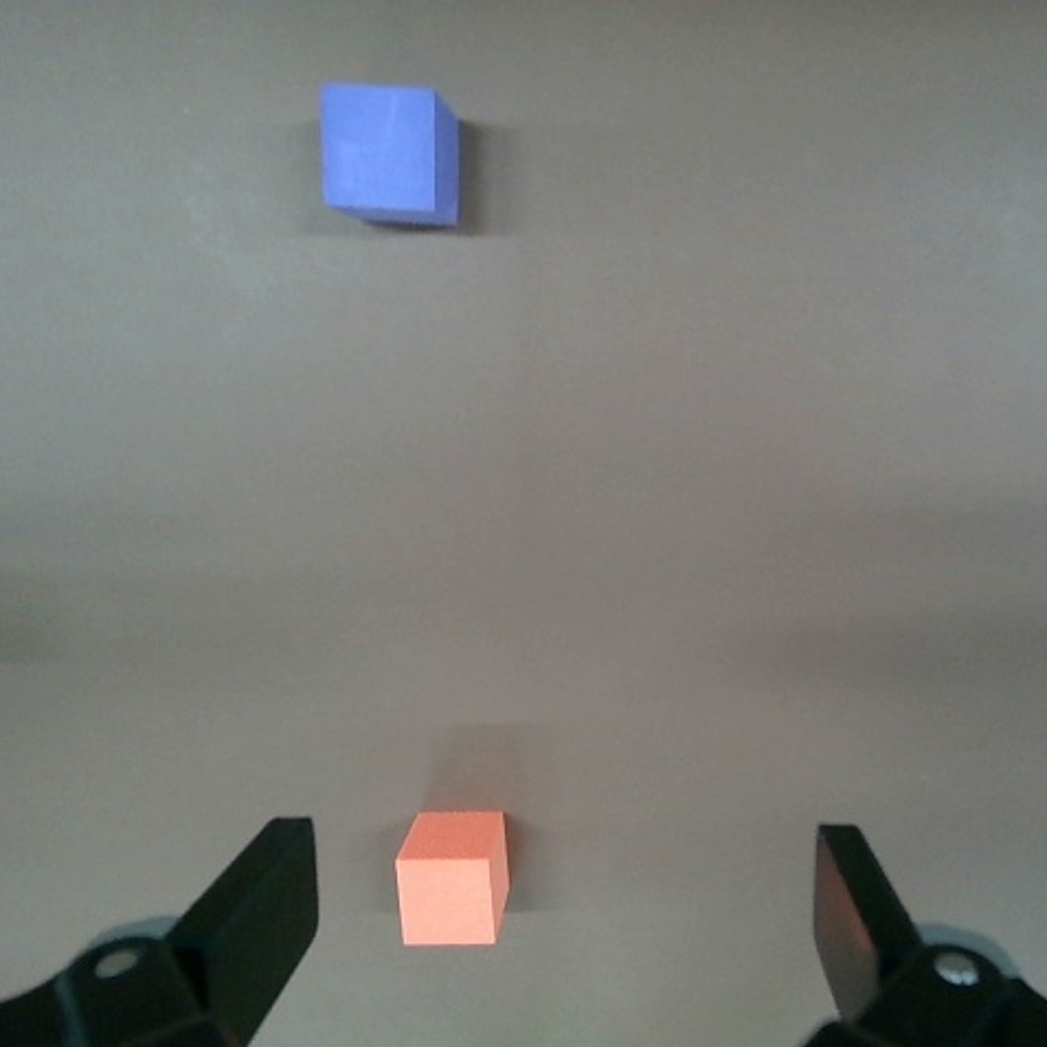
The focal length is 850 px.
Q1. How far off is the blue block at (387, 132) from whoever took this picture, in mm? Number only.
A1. 442

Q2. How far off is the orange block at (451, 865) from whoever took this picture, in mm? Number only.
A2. 544

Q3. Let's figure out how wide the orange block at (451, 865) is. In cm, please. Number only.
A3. 7.2

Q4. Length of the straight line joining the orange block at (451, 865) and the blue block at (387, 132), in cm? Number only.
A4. 43.6

